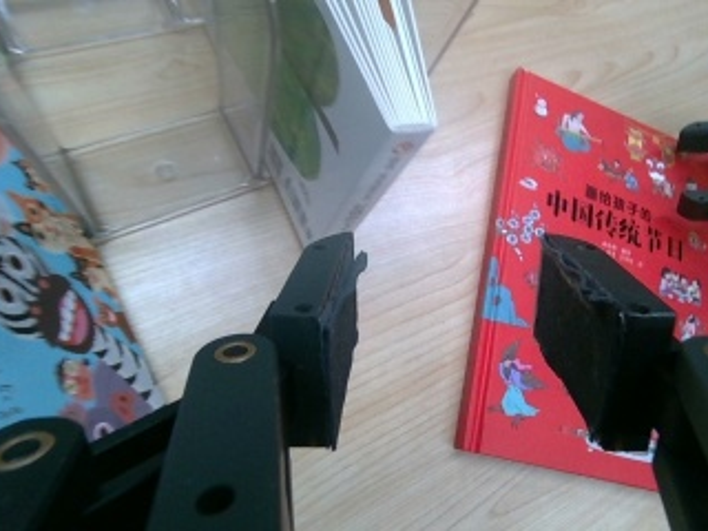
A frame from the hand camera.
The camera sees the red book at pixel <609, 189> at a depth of 0.305 m.
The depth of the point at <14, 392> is 0.148 m.
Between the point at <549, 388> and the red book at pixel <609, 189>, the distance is 0.143 m.
